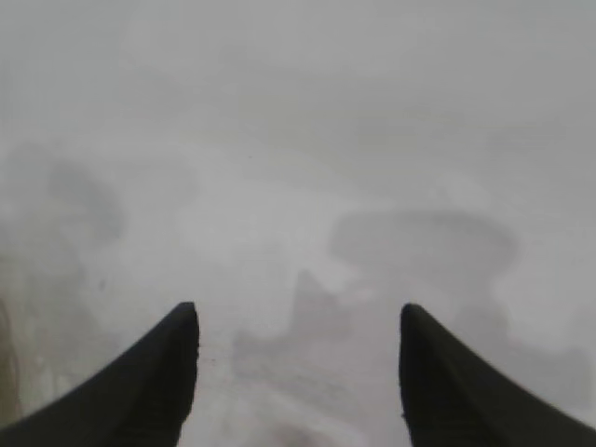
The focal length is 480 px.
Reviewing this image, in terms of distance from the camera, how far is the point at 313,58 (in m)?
0.26

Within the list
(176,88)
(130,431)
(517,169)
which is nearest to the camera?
(130,431)

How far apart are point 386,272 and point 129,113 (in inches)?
6.91

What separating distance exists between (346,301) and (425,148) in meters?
0.09

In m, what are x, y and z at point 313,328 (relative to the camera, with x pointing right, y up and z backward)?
(0.006, -0.057, -0.236)

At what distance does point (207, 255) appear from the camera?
0.26m

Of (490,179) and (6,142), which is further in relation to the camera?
(6,142)

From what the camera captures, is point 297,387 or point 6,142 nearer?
point 297,387

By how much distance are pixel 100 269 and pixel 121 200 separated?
0.04m

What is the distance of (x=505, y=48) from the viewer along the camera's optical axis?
23.6cm

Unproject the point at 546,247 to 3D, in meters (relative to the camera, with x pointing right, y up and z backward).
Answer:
(0.110, -0.015, -0.217)

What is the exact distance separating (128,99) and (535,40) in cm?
22.4

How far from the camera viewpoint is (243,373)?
240mm

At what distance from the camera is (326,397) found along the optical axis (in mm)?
228

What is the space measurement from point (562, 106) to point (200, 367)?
0.712 ft

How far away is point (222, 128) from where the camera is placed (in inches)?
10.53

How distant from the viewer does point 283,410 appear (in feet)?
0.76

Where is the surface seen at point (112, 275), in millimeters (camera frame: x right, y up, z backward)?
(-105, -34, -268)

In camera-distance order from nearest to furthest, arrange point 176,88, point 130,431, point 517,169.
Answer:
point 130,431 → point 517,169 → point 176,88

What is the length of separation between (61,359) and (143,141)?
0.13 metres

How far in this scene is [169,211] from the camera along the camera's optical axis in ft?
0.87

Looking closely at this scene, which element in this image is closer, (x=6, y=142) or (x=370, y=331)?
(x=370, y=331)

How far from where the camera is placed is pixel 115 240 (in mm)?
271
